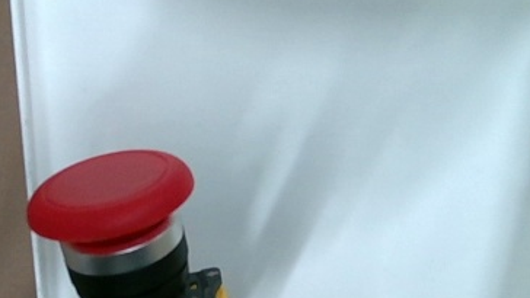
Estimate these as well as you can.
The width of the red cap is 3.9 centimetres.
